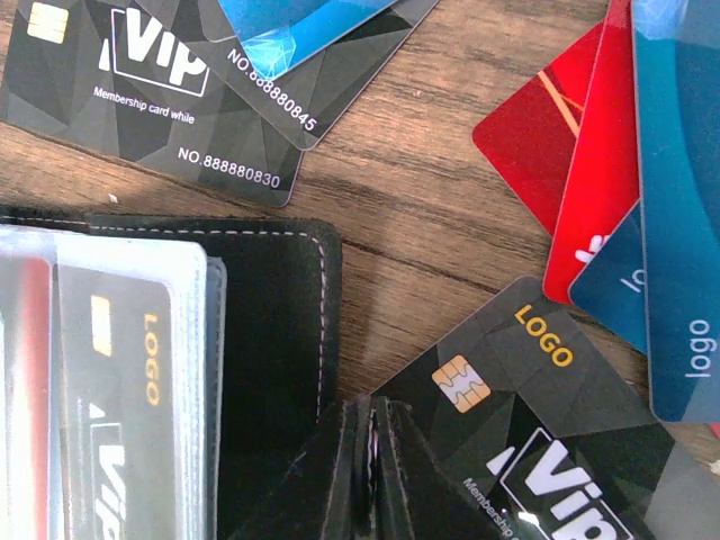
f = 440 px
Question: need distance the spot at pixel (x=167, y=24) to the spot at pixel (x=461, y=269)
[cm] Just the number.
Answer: 9.0

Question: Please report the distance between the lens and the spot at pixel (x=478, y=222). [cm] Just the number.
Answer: 9.4

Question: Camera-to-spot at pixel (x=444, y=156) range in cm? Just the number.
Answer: 9.5

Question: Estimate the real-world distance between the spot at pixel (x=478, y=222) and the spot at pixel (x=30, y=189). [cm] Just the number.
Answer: 11.6

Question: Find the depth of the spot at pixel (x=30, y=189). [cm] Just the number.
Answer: 11.6

